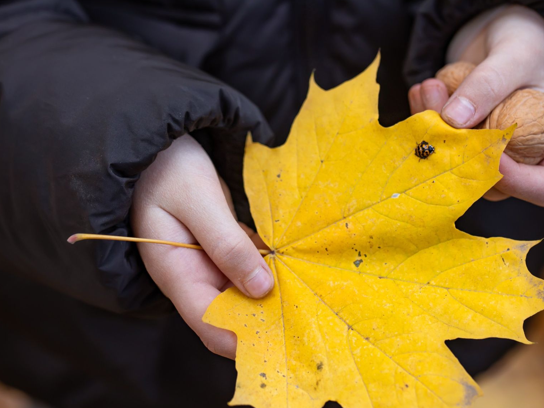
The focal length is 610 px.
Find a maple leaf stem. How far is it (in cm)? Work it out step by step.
Location: (140, 239)
Opposite edges: (69, 236), (269, 251)
Span in pixels = sqrt((269 - 69)^2 + (251 - 236)^2) = 201 px
True span: about 9.0 cm
Depth = focal length * true span / span in pixels = 610 * 9.0 / 201 = 27.3 cm
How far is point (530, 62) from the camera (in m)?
0.321
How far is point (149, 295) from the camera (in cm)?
32.4
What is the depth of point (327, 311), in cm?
28.3
